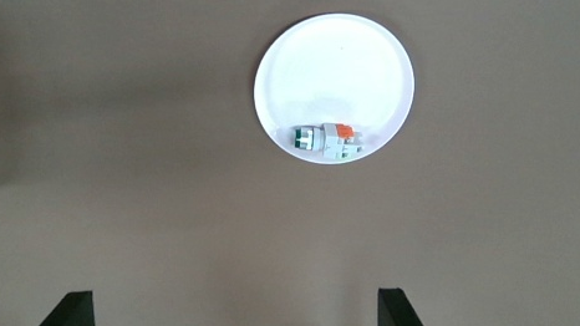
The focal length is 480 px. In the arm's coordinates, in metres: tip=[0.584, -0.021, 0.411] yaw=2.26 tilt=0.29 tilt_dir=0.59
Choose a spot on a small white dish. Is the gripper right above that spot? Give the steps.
Small white dish: at (334, 86)
Spot straight below the gripper: (264, 30)
Offset right in the picture: about 0.082 m
Offset up in the picture: about -0.067 m
Picture right, in the arm's axes = (cos(yaw), sin(yaw)) = (cos(2.26), sin(2.26)) = (-0.636, 0.772)
Picture up, in the arm's axes = (-sin(yaw), cos(yaw)) = (-0.772, -0.636)
Move = offset right * picture right + offset up * picture up = 0.082 * (-0.636, 0.772) + (-0.067) * (-0.772, -0.636) = (0.000, 0.106) m
Goal = tip + move = (0.584, -0.021) + (0.000, 0.106) = (0.584, 0.085) m
Distance to move = sqrt(0.000^2 + 0.106^2) = 0.106 m
Lined up (within 0.02 m)? 0.106 >= 0.02, so no
